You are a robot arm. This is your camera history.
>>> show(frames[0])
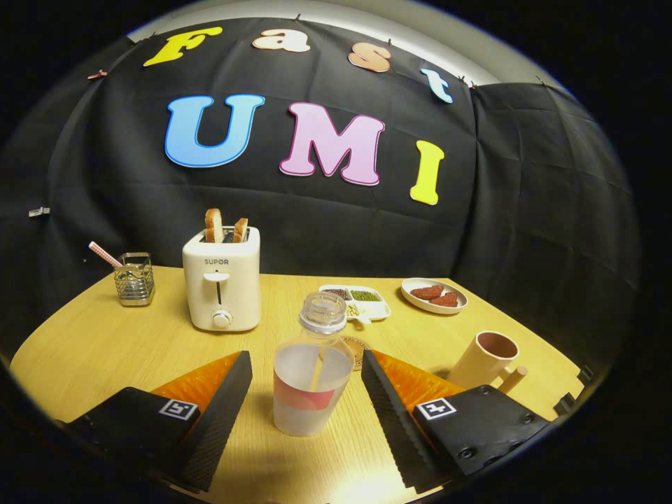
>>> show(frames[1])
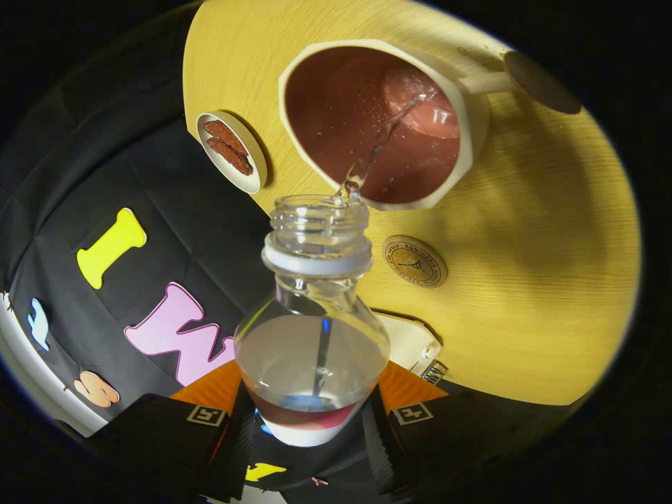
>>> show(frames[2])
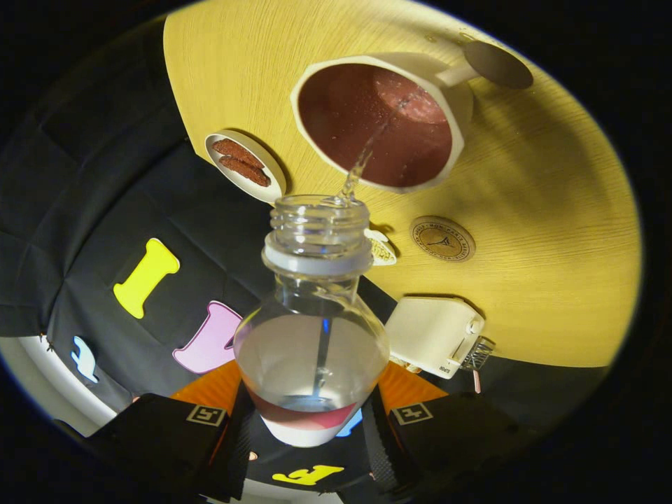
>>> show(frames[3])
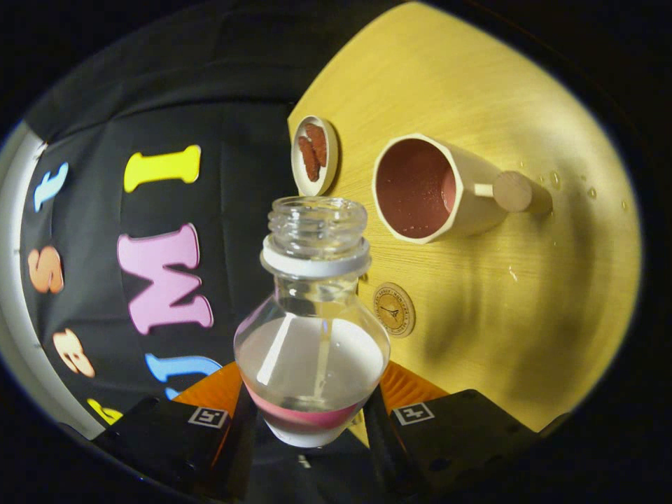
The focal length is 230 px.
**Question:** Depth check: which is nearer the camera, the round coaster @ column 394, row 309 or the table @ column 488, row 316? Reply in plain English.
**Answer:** The nearer one is the table.

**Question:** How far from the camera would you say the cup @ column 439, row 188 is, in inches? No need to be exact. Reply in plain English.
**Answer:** 8 inches, roughly.

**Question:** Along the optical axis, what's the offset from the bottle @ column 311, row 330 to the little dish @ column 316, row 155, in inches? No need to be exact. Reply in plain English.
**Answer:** It's 15 inches farther away.

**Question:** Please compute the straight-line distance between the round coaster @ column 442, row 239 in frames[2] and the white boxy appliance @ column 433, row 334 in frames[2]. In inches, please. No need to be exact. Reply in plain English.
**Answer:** ~8 inches

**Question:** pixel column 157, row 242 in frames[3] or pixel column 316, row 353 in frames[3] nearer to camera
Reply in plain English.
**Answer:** Pixel column 316, row 353 in frames[3] is closer to the camera.

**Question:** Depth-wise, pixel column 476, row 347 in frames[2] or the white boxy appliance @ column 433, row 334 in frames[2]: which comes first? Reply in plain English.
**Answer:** the white boxy appliance @ column 433, row 334 in frames[2]

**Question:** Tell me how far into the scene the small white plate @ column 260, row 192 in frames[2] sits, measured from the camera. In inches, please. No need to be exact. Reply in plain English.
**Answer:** Somewhere near 18 inches.

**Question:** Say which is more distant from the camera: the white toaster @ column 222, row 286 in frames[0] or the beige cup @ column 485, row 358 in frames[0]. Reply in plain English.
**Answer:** The more distant is the white toaster.

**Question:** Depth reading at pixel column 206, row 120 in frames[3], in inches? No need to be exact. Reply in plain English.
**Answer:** It's about 25 inches away.

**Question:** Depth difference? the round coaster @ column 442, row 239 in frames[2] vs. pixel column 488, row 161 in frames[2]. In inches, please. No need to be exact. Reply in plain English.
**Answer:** It's 6 inches farther away.

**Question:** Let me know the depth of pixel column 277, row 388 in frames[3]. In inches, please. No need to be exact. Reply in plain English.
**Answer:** Approximately 3 inches.

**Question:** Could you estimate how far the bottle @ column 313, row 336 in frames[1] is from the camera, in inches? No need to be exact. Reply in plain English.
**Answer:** It's 3 inches away.

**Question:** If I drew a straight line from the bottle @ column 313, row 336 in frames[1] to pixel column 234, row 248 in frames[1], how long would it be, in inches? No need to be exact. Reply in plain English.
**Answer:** It's about 24 inches.

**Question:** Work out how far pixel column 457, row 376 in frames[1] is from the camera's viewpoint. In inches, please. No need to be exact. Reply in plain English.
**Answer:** It's about 20 inches away.

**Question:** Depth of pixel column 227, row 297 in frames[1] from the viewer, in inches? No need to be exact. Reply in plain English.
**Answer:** About 24 inches from the camera.

